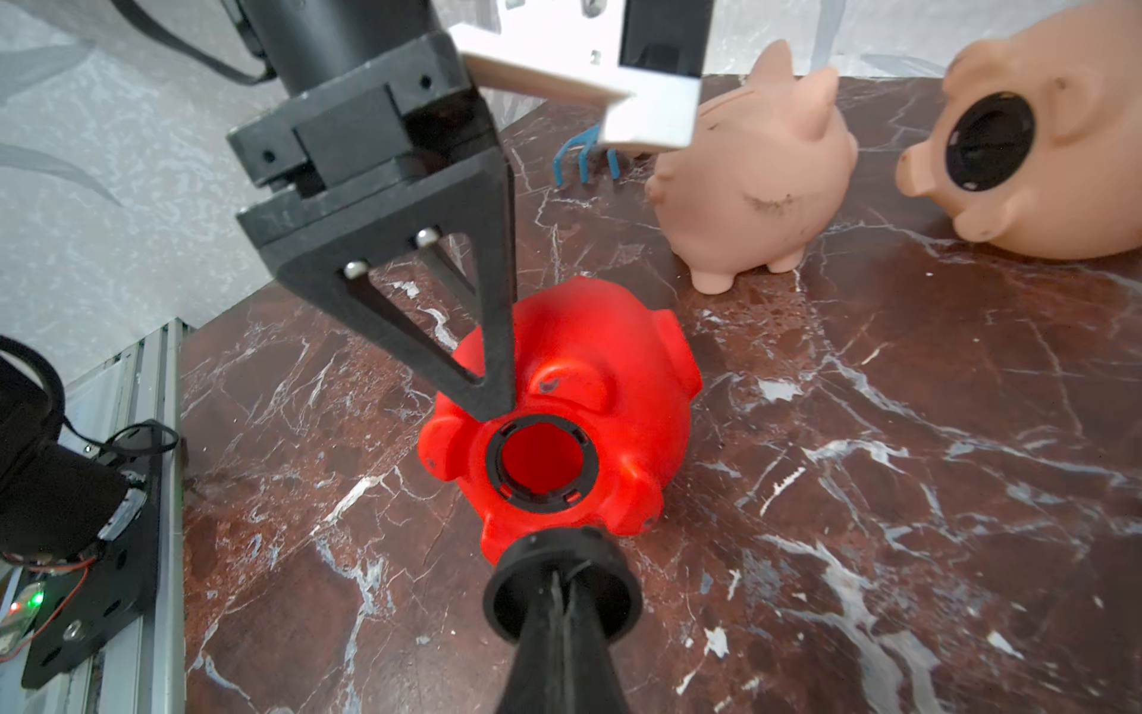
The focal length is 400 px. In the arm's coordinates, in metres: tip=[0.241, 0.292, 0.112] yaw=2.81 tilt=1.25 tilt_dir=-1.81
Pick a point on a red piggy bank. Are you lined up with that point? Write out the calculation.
Red piggy bank: at (577, 459)
Spot straight below the gripper: (560, 589)
Gap right in the image ≈ -0.005 m (as if seen from straight overhead; perspective puts the point's pixel right of the landing spot)
Gap up in the image ≈ 0.058 m
Image right, in the arm's axes = (cos(yaw), sin(yaw)) = (cos(2.81), sin(2.81)) = (-0.946, 0.326)
Image up, in the arm's axes = (-sin(yaw), cos(yaw)) = (-0.326, -0.946)
Move = gap right × image right + gap up × image up = -0.005 × (-0.946, 0.326) + 0.058 × (-0.326, -0.946) = (-0.014, -0.056) m
Goal = tip + move = (0.241, 0.292) + (-0.014, -0.056) = (0.227, 0.236) m
Length of the move = √((-0.014)² + (-0.056)²) = 0.058 m
Lined up (within 0.02 m)? 0.058 ≥ 0.02, so no
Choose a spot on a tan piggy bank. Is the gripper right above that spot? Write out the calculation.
Tan piggy bank: at (747, 194)
Spot straight below the gripper: (560, 589)
Gap right in the image ≈ 0.101 m
Gap up in the image ≈ 0.190 m
Image right, in the arm's axes = (cos(yaw), sin(yaw)) = (cos(2.81), sin(2.81)) = (-0.946, 0.326)
Image up, in the arm's axes = (-sin(yaw), cos(yaw)) = (-0.326, -0.946)
Move = gap right × image right + gap up × image up = 0.101 × (-0.946, 0.326) + 0.190 × (-0.326, -0.946) = (-0.157, -0.147) m
Goal = tip + move = (0.241, 0.292) + (-0.157, -0.147) = (0.084, 0.145) m
Length of the move = √((-0.157)² + (-0.147)²) = 0.215 m
Lined up (within 0.02 m)? 0.215 ≥ 0.02, so no
